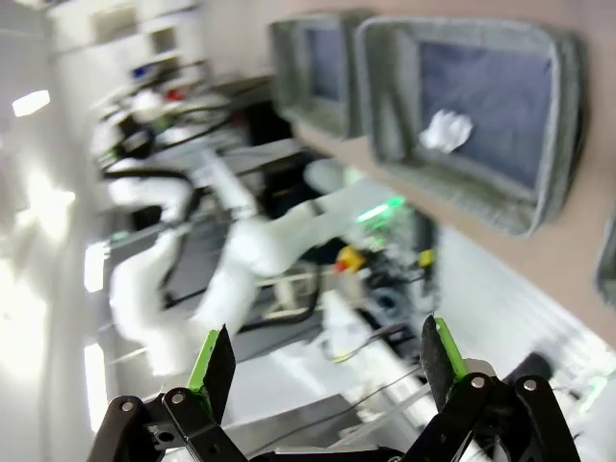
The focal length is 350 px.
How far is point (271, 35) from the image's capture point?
68.1 cm

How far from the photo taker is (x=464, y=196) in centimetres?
40.4

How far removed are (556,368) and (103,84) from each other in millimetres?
5838

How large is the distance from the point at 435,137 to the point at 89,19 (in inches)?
225.35

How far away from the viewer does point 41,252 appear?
8.587ft

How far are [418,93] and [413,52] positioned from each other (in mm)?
63

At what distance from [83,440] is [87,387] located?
604 mm

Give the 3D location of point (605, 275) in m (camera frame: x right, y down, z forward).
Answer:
(0.277, 0.031, 0.238)

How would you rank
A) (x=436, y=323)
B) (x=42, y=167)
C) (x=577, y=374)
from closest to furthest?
(x=436, y=323)
(x=577, y=374)
(x=42, y=167)

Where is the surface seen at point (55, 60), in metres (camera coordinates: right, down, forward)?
(-3.765, -2.737, 3.823)

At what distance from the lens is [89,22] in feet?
12.461

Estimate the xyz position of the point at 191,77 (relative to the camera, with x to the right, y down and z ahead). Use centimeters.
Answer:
(-176.9, -254.7, 487.2)

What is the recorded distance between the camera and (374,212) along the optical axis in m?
0.903

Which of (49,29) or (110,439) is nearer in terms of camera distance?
(110,439)

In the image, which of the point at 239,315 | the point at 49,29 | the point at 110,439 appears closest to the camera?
the point at 110,439

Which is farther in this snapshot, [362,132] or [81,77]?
[81,77]

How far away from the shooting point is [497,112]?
0.366 metres

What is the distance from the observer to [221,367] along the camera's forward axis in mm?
121

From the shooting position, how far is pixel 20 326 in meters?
1.868

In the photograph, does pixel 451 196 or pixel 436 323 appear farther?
pixel 451 196

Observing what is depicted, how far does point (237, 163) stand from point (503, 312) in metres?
2.572

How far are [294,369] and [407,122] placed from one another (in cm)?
88.8

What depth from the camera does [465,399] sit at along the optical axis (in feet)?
0.273
